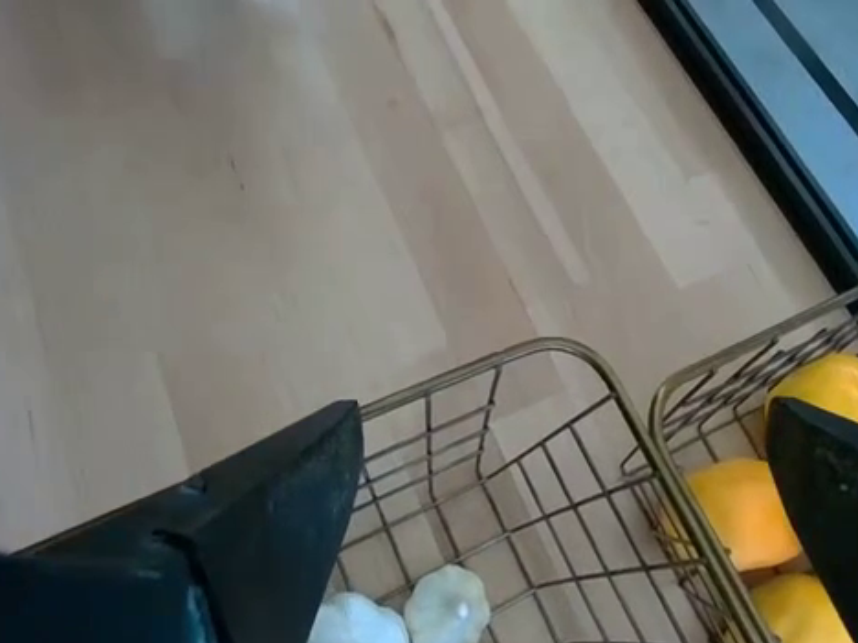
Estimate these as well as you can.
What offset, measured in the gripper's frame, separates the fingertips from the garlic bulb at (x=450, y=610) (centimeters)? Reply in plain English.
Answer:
It needs 3.3 centimeters left, 15.0 centimeters down and 10.2 centimeters forward.
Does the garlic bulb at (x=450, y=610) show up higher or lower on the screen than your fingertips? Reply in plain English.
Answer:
The garlic bulb at (x=450, y=610) is lower in the image.
